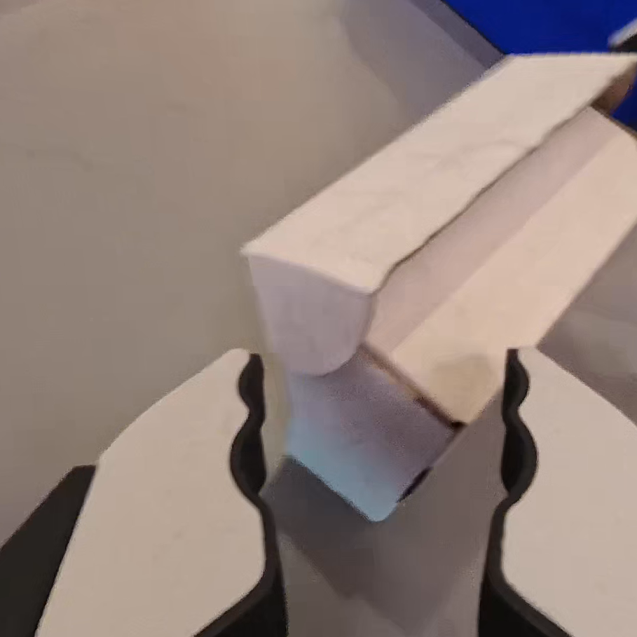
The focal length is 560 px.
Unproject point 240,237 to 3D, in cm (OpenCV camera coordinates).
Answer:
(-3.7, -3.7, 30.0)

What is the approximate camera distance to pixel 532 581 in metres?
0.064

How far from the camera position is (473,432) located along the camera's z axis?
254 millimetres

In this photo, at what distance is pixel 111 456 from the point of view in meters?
0.095

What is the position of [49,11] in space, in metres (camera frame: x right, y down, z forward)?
(-0.148, -0.169, 0.372)

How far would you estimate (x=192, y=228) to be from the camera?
29.9 cm

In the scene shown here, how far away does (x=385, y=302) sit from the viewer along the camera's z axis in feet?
0.518

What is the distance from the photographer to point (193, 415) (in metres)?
0.104

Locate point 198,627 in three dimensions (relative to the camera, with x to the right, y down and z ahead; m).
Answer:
(-0.014, 0.036, 0.064)

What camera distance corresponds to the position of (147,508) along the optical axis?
0.272ft

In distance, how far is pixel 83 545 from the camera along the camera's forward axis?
0.077 meters

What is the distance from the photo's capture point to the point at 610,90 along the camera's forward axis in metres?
0.218
